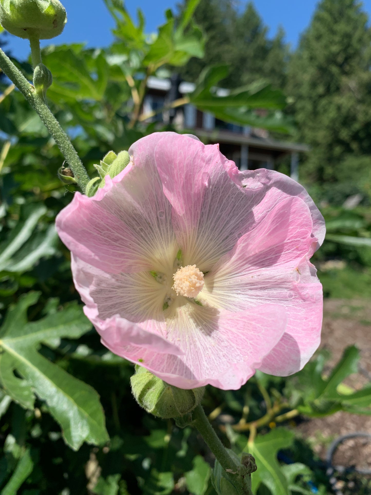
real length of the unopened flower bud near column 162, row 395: 2 centimeters
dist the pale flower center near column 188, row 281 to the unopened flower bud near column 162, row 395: 4 centimeters
